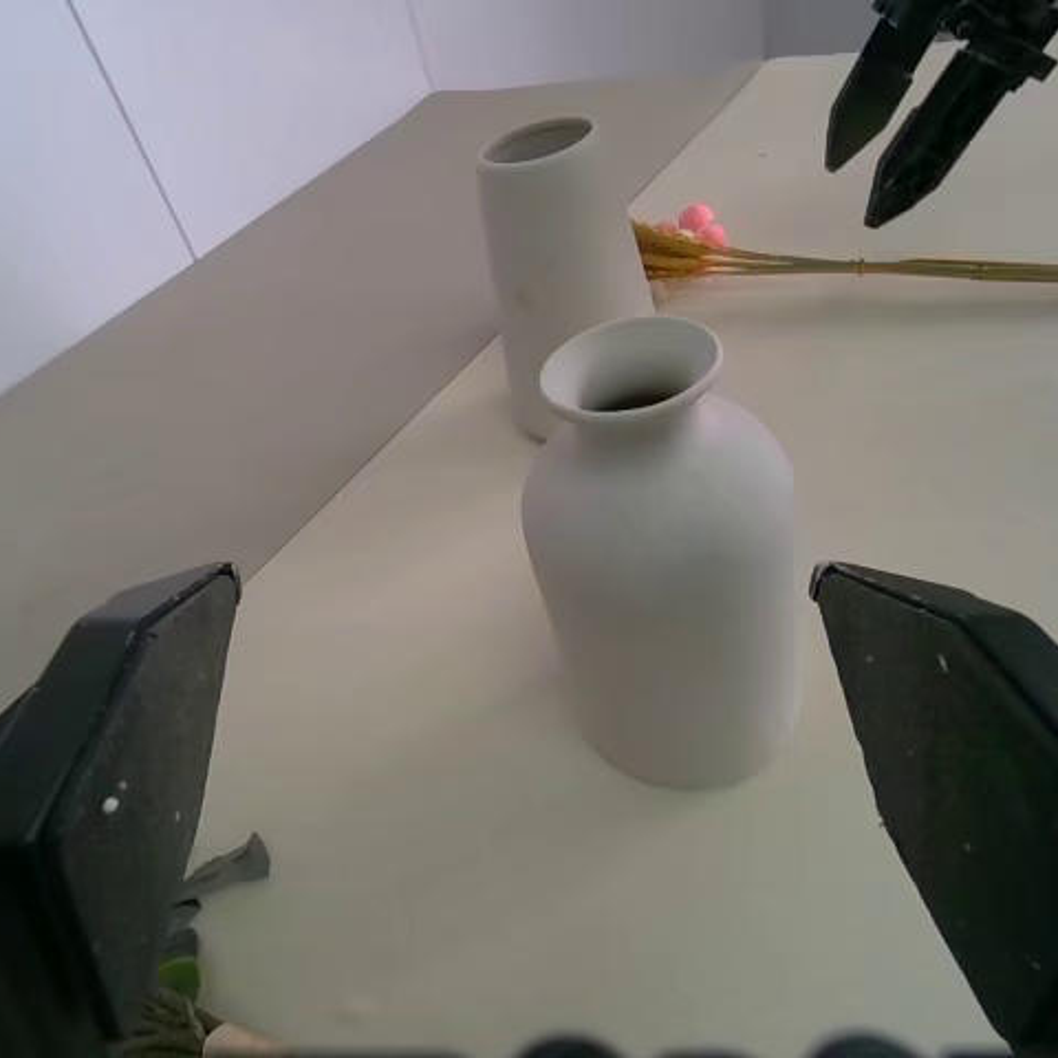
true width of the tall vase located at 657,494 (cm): 7
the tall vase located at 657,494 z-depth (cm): 22
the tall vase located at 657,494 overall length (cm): 15
